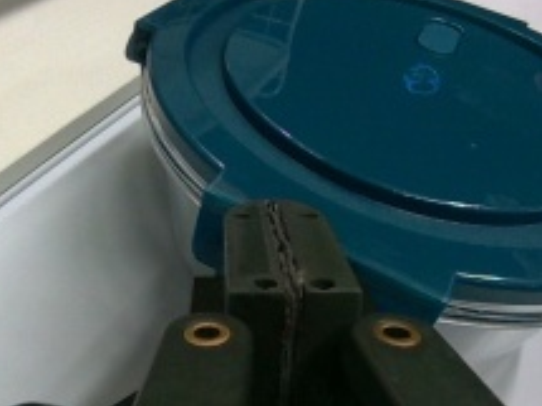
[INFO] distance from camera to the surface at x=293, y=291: 3.0 inches.
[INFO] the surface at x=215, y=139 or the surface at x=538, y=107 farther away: The surface at x=538, y=107.
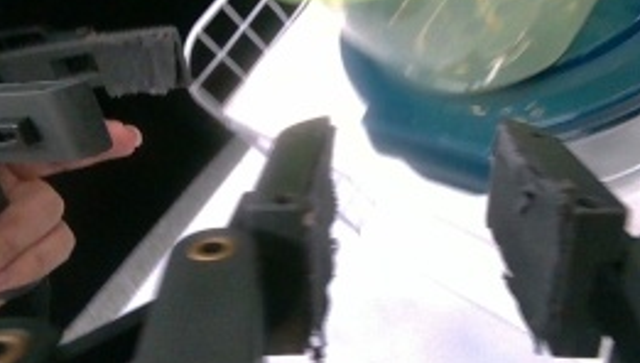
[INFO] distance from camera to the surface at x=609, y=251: 2.8 inches.
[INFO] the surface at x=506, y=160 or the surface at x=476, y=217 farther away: The surface at x=476, y=217.
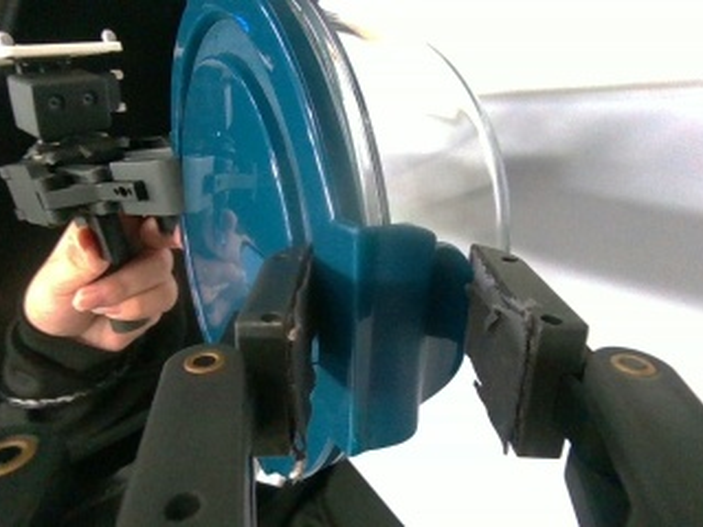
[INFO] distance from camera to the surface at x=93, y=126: 10.6 inches.
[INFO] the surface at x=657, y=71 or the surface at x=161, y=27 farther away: The surface at x=161, y=27.
